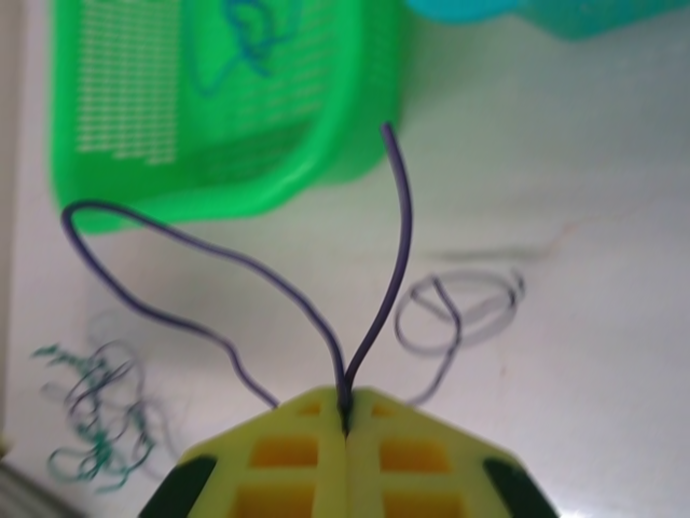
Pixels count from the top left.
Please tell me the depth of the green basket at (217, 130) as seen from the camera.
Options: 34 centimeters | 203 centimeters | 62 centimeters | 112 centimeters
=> 34 centimeters
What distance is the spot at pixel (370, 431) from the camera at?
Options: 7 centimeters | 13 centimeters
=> 7 centimeters
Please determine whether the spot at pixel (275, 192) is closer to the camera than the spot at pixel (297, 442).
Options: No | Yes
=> No
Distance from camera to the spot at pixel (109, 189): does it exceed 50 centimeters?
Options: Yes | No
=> No
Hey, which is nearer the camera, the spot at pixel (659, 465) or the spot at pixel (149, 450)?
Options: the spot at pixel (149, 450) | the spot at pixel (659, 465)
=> the spot at pixel (659, 465)
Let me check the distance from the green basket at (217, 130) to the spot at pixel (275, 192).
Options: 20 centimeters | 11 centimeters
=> 20 centimeters
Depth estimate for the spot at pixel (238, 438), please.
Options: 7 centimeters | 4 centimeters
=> 7 centimeters
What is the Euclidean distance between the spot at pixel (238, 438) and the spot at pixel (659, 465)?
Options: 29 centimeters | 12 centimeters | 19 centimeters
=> 19 centimeters
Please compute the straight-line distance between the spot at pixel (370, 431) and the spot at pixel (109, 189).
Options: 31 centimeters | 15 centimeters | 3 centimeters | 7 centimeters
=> 31 centimeters
